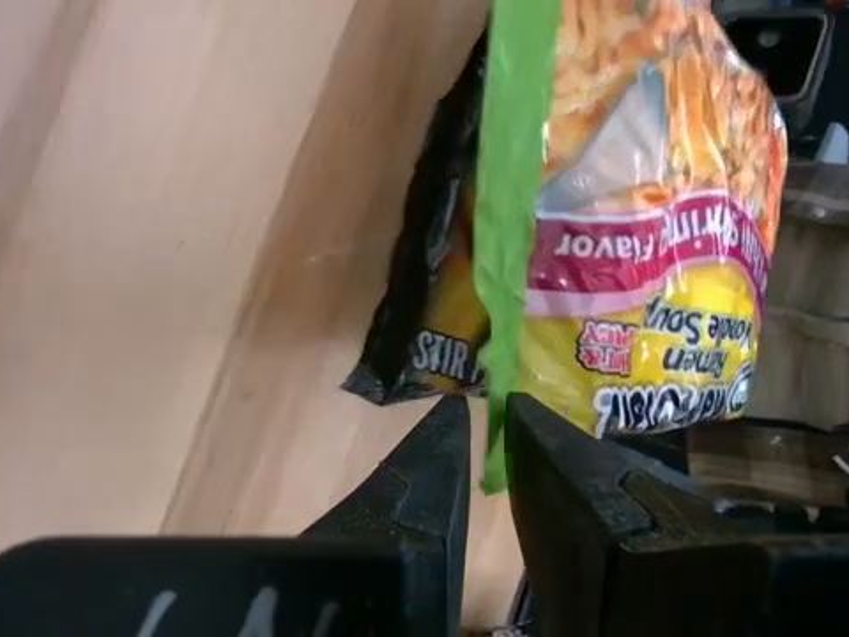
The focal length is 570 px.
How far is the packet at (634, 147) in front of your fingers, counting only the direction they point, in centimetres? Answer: 3.4 centimetres
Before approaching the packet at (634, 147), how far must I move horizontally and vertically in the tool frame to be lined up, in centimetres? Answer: Right by 3.4 centimetres and up by 4.9 centimetres
